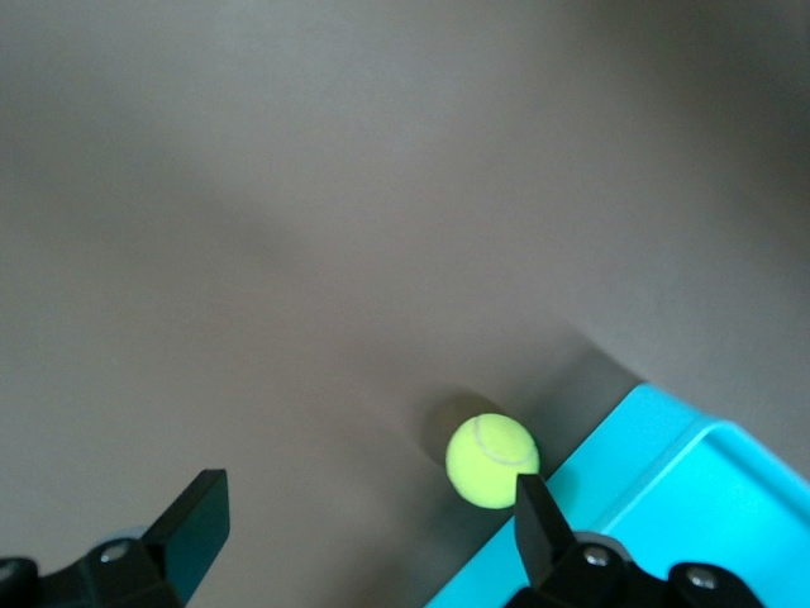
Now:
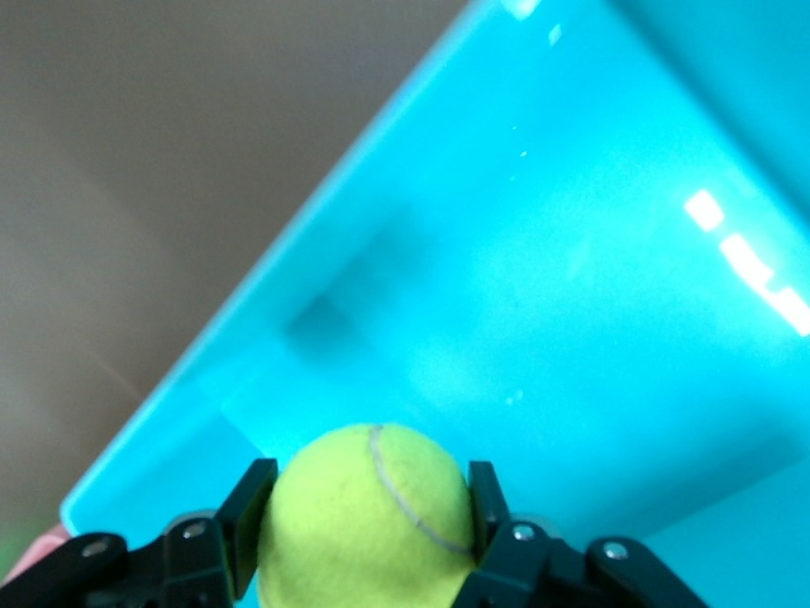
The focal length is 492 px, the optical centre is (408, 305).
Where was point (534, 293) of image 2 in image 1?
[637, 508]
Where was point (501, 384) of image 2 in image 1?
hidden
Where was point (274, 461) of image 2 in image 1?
on the gripper
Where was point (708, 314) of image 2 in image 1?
[734, 500]
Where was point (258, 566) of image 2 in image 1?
on the gripper
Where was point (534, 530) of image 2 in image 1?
on the gripper
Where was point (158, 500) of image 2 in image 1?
out of view
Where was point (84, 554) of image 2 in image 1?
on the gripper
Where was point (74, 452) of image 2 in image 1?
out of view
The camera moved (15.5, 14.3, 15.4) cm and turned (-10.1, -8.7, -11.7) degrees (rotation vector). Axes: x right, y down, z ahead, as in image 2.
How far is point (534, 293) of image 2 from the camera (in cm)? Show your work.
Same point in image 1: (637, 508)
Lens distortion: small
Without the rotation = (637, 508) rotated by (10.1, 8.7, 11.7) degrees = (677, 474)
Disparity in y = 474 − 293 = 181 px
Pixels from centre = 474 − 305 = 169 px
Depth = (focal length × move down − pixels from centre × move ahead) / disparity = (492 × 14.3 − 169 × 15.4) / 181 = (7035.6 − 2602.6) / 181 = 4433 / 181 = 24.5 cm
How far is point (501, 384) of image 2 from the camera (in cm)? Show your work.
Same point in image 1: hidden, so can't triangulate
Depth by eye ≈ 25.9 cm
